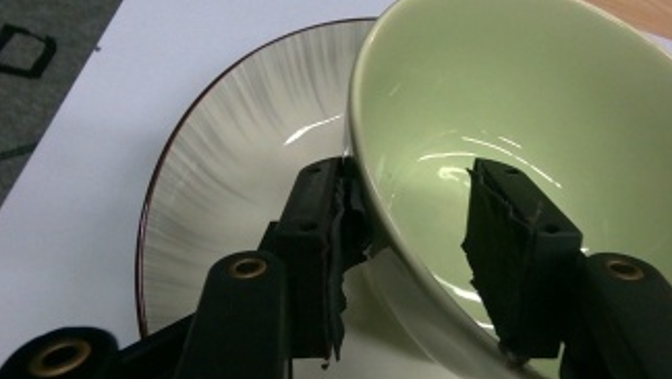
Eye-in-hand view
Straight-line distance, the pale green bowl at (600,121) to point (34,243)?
17.9 cm
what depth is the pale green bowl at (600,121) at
14.2 cm
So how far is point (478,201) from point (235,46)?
13.6 cm
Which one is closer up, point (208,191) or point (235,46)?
Point (208,191)
